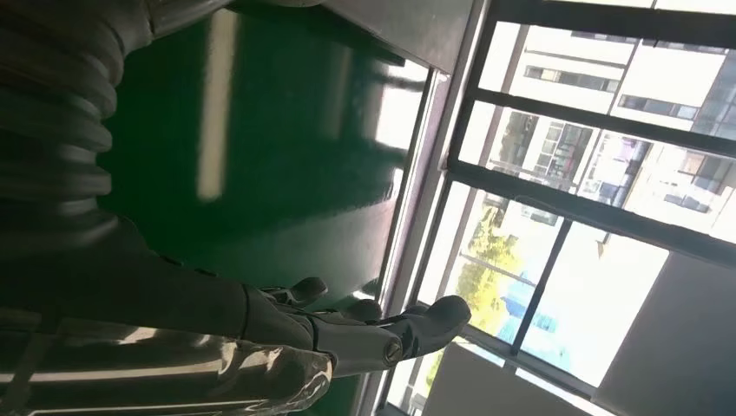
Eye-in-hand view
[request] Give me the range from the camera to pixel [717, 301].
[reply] approximately 6.2 ft
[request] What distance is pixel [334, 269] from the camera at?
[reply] approximately 2.2 ft
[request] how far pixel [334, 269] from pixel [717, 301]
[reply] approximately 7.4 ft
